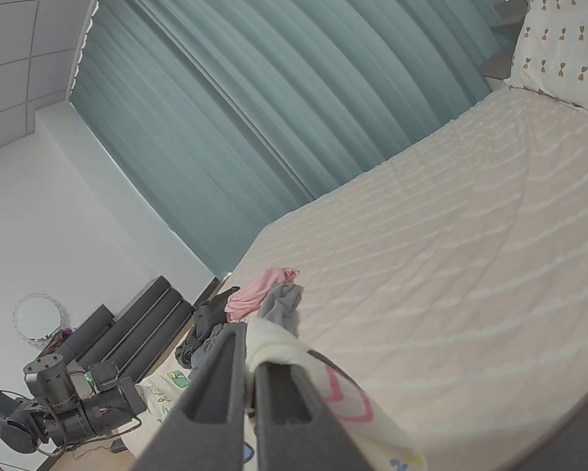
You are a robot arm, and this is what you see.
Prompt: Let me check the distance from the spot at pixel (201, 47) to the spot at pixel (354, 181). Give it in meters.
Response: The distance is about 1.339 m.

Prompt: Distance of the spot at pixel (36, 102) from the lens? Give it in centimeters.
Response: 156.4 cm.

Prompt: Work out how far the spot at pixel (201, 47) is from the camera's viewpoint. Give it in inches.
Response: Maybe 52.8 in.

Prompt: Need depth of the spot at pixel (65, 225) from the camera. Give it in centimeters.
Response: The spot at pixel (65, 225) sits about 201.7 cm away.

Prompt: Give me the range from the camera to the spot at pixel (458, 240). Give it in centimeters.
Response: Maybe 54.4 cm.

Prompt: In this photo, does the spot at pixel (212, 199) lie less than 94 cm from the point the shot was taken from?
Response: No

